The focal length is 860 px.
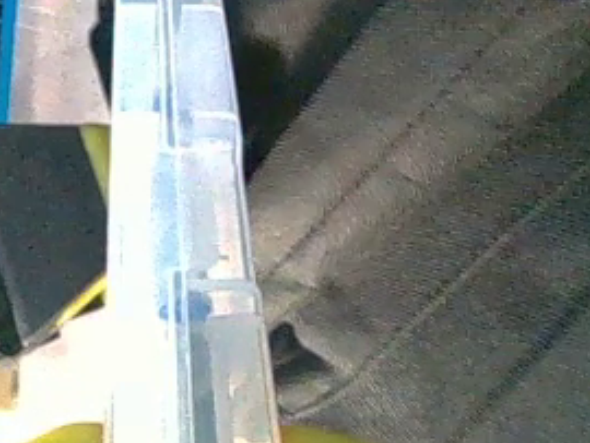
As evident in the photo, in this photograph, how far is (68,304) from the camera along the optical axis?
0.709ft

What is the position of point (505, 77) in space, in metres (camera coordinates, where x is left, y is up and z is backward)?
(-0.046, 0.032, -0.193)

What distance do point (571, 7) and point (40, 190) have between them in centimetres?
13.1

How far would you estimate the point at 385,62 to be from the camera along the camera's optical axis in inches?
7.98

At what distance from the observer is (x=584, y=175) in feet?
0.656

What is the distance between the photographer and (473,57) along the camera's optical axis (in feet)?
0.625

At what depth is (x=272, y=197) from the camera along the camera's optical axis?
0.818 ft

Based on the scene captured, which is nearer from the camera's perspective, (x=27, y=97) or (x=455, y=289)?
(x=455, y=289)

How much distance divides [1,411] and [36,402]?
4.5cm

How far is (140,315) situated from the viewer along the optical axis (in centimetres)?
7.9

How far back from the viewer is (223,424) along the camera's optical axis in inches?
2.87

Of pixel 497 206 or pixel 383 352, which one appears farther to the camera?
pixel 383 352

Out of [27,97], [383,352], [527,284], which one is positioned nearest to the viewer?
[527,284]

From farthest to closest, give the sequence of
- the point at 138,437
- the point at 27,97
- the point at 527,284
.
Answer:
1. the point at 27,97
2. the point at 527,284
3. the point at 138,437

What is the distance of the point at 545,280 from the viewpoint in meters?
0.210

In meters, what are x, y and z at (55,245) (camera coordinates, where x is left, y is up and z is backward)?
(0.061, -0.006, -0.215)

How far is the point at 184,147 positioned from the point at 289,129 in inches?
5.54

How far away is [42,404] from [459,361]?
1.463 ft

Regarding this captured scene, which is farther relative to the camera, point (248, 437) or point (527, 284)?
point (527, 284)

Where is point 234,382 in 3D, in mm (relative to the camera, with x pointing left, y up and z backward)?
(5, -14, -75)

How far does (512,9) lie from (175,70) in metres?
0.101

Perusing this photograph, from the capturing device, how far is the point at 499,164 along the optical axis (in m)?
0.213
